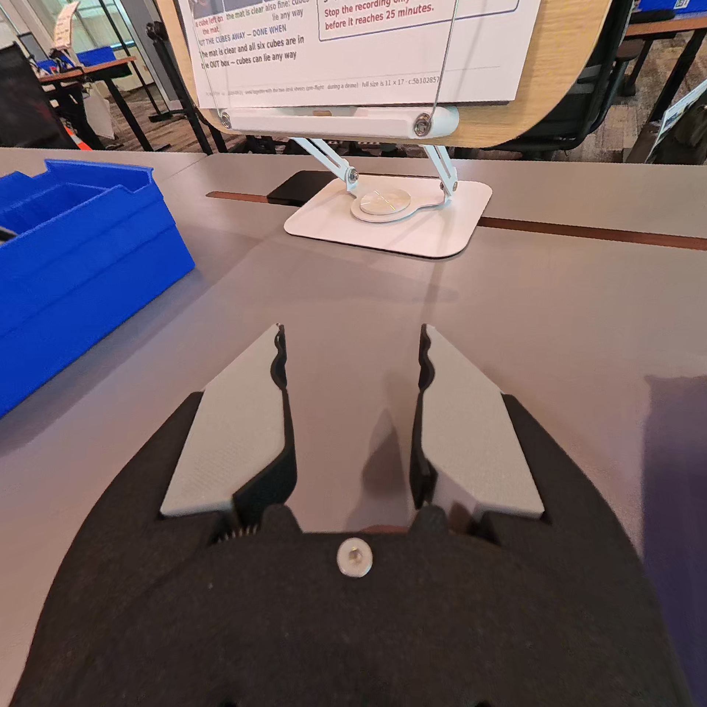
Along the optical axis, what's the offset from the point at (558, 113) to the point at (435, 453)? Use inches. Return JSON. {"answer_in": -49.8}
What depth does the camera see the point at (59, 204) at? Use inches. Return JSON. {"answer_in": 14.6}
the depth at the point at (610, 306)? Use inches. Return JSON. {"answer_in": 9.0}
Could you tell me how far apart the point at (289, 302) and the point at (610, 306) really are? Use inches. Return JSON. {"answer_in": 10.5}
